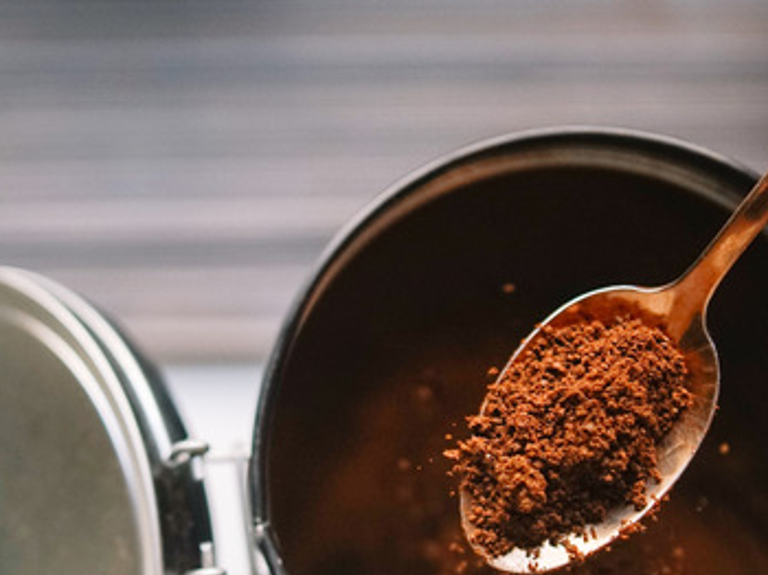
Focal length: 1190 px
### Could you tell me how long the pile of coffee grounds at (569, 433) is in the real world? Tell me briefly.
close to 4.2 centimeters

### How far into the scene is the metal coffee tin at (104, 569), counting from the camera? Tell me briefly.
The metal coffee tin at (104, 569) sits about 20.4 centimeters away.

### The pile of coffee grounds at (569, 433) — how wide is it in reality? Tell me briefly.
About 2.9 centimeters.

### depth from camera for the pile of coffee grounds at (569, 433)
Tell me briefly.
Close to 17.2 centimeters.

